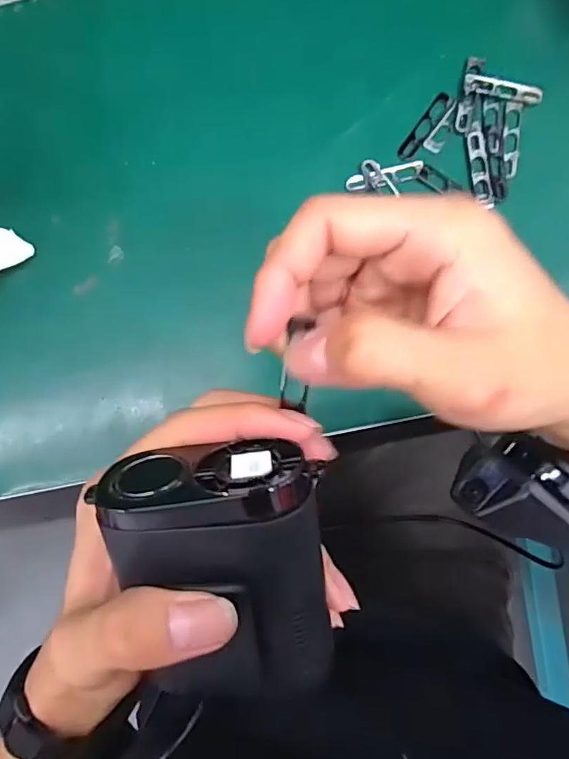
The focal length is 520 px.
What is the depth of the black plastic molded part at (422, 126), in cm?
29.4
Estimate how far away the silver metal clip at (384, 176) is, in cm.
29.5
